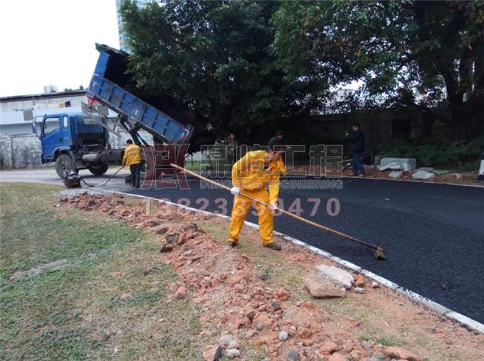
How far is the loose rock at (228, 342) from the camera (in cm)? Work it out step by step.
Edge pixels: (218, 341), (240, 341)
Real size ~ 15.8 cm
Size in pixels = 240 - 218 = 22 px
Focal length ~ 360 px
Distance = focal length * real size / size in pixels = 360 * 15.8 / 22 = 258.5 cm
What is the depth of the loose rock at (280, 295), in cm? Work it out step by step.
Edge pixels: (273, 294), (289, 294)
Real size ~ 14.1 cm
Size in pixels = 289 - 273 = 16 px
Distance = focal length * real size / size in pixels = 360 * 14.1 / 16 = 317.2 cm
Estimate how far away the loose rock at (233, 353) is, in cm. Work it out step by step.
Edge pixels: (224, 353), (241, 353)
Real size ~ 11.4 cm
Size in pixels = 241 - 224 = 17 px
Distance = focal length * real size / size in pixels = 360 * 11.4 / 17 = 241.4 cm
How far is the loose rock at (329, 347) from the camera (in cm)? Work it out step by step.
Edge pixels: (320, 351), (337, 344)
Real size ~ 13.0 cm
Size in pixels = sqrt((337 - 320)**2 + (351 - 344)**2) = 18 px
Distance = focal length * real size / size in pixels = 360 * 13.0 / 18 = 260.0 cm
